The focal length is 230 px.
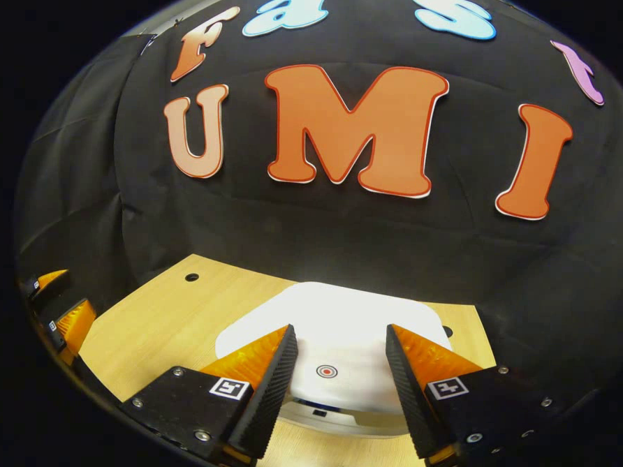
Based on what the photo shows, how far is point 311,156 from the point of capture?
41.1 centimetres

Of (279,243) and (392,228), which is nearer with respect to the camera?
(392,228)

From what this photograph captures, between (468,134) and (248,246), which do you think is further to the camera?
(248,246)

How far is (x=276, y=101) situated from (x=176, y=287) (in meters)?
0.69

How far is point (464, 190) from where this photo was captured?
0.34 metres

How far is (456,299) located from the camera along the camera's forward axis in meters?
0.51

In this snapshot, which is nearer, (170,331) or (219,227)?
(170,331)

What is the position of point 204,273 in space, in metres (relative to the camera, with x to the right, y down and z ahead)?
(-0.388, 0.159, 0.730)

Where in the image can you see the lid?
(345,311)

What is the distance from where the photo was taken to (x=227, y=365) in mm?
91

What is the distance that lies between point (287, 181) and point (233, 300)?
0.43 m

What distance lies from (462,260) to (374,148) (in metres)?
0.35

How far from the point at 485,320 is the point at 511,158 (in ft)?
1.93

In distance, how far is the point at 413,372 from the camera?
79 mm

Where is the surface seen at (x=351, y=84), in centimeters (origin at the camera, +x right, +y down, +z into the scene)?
(5.8, -29.3, 30.0)

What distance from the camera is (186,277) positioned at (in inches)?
27.51

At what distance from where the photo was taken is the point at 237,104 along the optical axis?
39.3cm

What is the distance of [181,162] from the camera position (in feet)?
1.82
